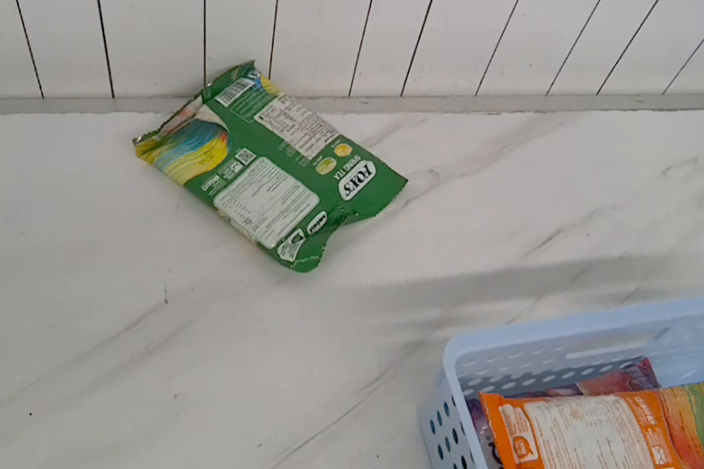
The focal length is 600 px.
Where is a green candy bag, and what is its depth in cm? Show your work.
Pixel: (242, 145)
Opposite edges: (187, 103), (344, 223)
Size in pixels = √((344 - 187)² + (223 - 103)²) = 198 px
Physical size ≈ 15.7 cm
Distance = focal length × physical size / size in pixels = 600 × 15.7 / 198 = 47.6 cm
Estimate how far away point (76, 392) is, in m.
0.372
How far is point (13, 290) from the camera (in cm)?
40.2
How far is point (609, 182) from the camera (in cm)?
53.3
